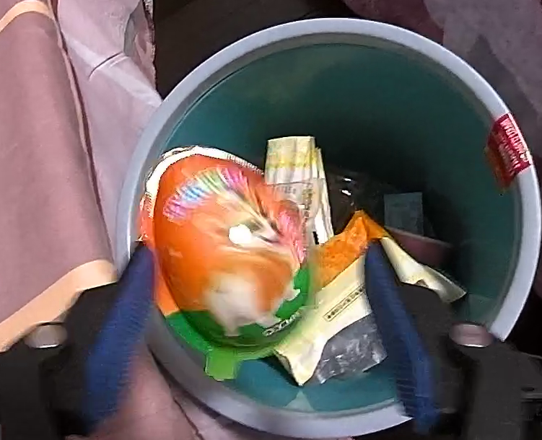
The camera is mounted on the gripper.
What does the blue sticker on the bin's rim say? The sticker is red, and its text isn't clear.
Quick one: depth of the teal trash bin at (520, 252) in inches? 7.6 inches
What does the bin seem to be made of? It seems to be made of plastic.
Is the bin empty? No, there are wrappers in it.
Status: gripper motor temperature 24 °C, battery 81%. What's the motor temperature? The gripper motor is at 24 °C.
